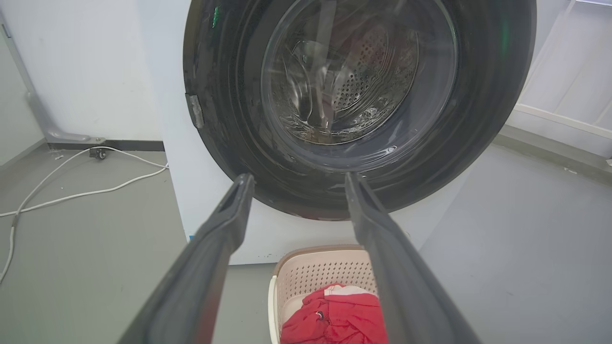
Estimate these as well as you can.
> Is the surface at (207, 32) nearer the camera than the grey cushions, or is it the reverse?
I'd need a view that shows the grey cushions, and this one doesn't.
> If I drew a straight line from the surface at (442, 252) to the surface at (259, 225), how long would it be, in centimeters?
About 59.8 centimetres.
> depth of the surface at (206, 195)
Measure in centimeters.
Looks like 46.3 centimetres.
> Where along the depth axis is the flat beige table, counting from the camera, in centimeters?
I can't tell, because I don't see any flat beige table.
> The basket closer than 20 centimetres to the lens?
no
